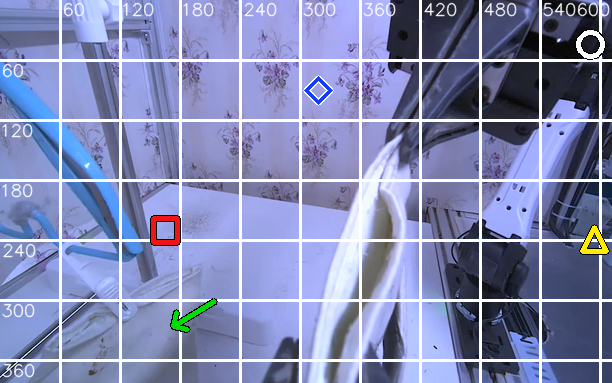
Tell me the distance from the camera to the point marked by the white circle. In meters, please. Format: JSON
{"result_m": 0.133}
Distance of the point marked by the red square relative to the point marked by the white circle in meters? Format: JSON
{"result_m": 0.721}
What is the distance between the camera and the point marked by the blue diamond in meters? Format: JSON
{"result_m": 0.746}
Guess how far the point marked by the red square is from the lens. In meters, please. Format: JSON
{"result_m": 0.688}
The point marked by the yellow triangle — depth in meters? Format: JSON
{"result_m": 0.671}
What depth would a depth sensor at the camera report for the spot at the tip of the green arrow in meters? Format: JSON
{"result_m": 0.270}
